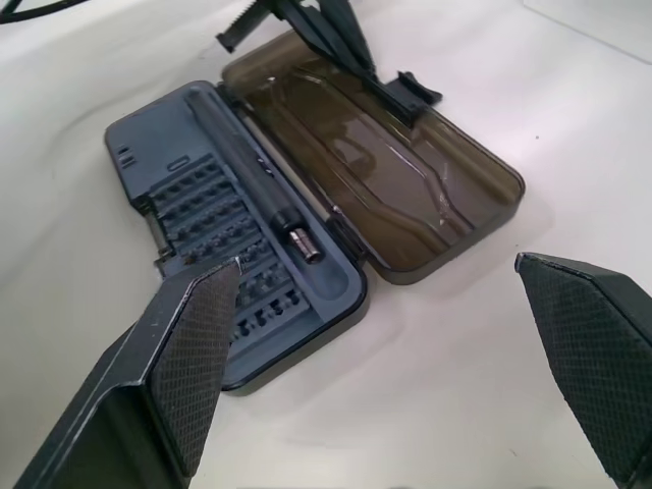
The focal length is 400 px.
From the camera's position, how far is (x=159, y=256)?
214 mm

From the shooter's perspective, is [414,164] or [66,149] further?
[66,149]

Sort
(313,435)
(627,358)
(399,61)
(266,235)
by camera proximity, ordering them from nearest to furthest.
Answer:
1. (627,358)
2. (313,435)
3. (266,235)
4. (399,61)

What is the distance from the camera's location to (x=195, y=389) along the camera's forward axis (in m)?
0.071

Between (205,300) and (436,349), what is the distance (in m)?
0.113

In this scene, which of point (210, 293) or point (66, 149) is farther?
point (66, 149)

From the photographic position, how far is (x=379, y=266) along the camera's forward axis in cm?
18.2

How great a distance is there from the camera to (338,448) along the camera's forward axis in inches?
5.86

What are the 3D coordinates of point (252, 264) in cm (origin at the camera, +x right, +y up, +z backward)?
(-3.2, -0.9, -18.8)

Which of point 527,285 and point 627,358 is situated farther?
point 527,285

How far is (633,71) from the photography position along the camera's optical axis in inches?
8.83

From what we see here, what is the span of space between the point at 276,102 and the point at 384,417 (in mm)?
197

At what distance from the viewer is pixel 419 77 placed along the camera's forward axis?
9.95 inches

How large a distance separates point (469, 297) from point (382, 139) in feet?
0.329

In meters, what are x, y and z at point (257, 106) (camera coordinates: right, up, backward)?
(-0.041, 0.089, -0.259)

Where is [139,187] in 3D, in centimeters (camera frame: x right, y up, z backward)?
(-10.4, 3.2, -22.8)

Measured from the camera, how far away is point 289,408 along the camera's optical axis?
16.1 cm

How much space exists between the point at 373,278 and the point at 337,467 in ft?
0.259

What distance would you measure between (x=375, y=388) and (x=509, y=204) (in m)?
0.103

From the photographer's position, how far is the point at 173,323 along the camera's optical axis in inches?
2.61

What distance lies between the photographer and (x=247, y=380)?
160 mm

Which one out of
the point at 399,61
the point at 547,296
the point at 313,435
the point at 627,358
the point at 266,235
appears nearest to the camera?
the point at 627,358

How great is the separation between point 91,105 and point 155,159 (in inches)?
4.73
